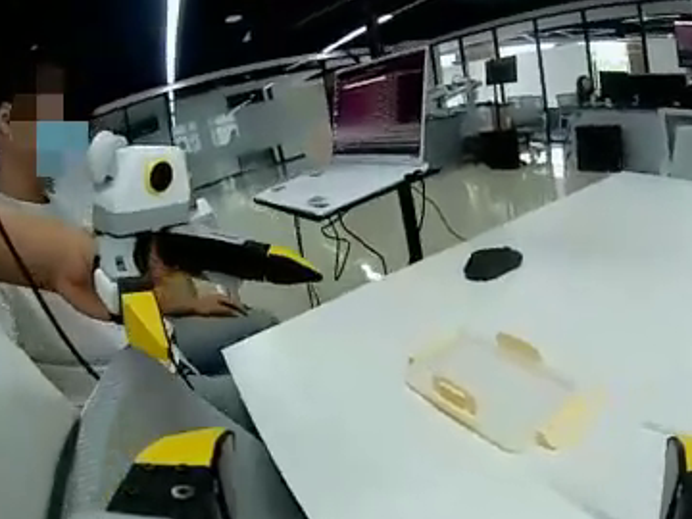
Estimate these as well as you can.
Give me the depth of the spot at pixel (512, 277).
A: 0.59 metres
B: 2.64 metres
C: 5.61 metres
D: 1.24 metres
A: 0.59 metres
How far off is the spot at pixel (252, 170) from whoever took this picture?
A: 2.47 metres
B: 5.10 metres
B: 5.10 metres
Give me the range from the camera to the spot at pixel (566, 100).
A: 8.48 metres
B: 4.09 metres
B: 4.09 metres
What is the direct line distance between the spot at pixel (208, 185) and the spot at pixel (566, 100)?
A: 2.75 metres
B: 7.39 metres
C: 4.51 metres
C: 4.51 metres
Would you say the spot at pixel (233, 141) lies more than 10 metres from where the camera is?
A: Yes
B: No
B: No
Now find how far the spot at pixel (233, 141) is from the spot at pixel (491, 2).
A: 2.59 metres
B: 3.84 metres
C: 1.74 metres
B: 3.84 metres
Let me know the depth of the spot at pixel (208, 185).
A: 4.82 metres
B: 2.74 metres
A: 4.82 metres
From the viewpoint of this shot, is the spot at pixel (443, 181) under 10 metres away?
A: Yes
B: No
A: Yes
